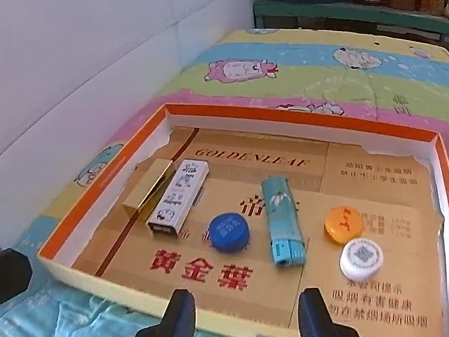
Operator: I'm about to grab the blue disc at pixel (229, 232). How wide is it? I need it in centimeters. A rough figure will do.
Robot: 3 centimeters
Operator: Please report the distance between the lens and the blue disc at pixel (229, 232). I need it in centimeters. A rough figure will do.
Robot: 25 centimeters
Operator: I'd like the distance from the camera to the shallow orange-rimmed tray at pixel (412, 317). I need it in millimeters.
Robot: 202 millimeters
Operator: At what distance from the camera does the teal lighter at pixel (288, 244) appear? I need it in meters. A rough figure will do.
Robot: 0.24 meters
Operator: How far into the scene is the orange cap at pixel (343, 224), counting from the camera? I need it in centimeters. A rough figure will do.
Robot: 24 centimeters
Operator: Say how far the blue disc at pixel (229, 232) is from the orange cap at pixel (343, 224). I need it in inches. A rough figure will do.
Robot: 3 inches
